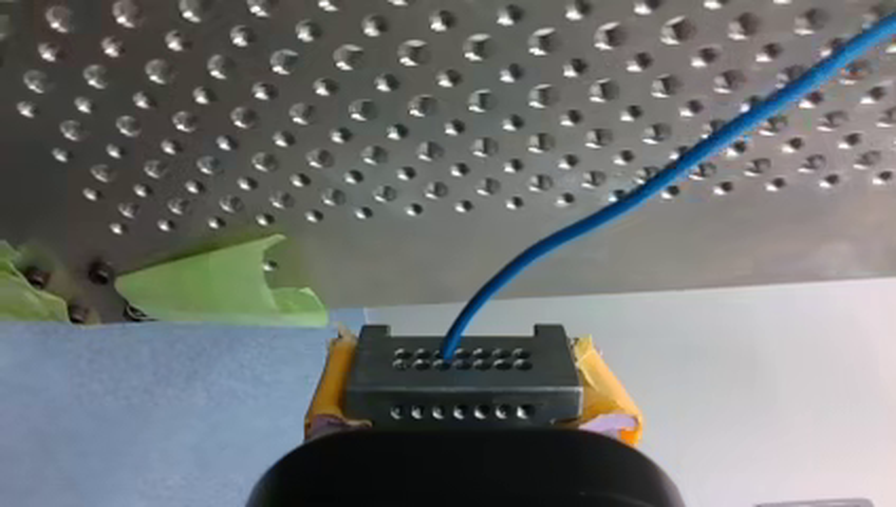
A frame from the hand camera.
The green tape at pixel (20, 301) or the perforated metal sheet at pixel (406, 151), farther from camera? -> the green tape
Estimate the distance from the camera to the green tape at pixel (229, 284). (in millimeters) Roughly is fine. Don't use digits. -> two hundred eighty-two millimetres
